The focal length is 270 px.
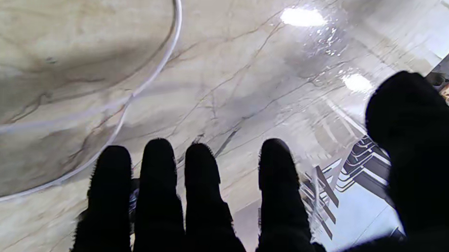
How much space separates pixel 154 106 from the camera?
18.1cm

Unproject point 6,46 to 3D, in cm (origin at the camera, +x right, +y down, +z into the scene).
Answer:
(-8.7, -3.2, 9.9)

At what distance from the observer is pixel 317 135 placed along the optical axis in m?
0.531

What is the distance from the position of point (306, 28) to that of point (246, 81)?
6.7 centimetres

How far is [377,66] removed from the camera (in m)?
0.429

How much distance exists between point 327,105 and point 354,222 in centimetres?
65.2

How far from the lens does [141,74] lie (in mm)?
153

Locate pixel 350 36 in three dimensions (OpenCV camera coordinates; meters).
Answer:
(0.135, -0.097, 0.287)

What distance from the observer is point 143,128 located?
0.191 metres

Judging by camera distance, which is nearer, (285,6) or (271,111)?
(285,6)

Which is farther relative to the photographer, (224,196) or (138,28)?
(224,196)

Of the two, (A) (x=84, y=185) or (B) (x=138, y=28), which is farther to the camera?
(A) (x=84, y=185)

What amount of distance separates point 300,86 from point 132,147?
19.9cm

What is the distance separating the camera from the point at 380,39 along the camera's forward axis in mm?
345

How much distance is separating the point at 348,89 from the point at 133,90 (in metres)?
0.362

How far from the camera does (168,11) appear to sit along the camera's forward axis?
0.132 m

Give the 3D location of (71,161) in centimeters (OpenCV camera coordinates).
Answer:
(-10.1, 2.3, 17.1)

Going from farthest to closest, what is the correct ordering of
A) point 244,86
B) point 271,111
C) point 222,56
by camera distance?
point 271,111 → point 244,86 → point 222,56

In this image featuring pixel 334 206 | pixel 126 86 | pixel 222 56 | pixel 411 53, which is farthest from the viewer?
pixel 334 206

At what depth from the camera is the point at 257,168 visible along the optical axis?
45.3 cm

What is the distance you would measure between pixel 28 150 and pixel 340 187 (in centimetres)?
106.6

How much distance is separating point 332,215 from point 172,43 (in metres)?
0.891

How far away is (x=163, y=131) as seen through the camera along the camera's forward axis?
210mm
